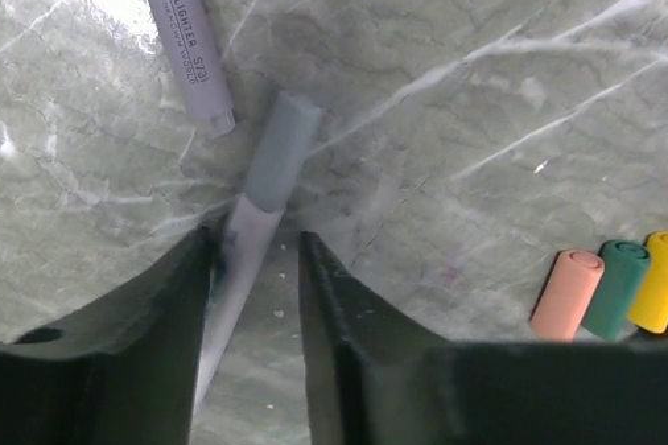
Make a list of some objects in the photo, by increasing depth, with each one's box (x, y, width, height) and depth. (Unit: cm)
green roll: [582, 240, 69, 101], 15.2 cm
pink roll: [529, 250, 76, 91], 15.3 cm

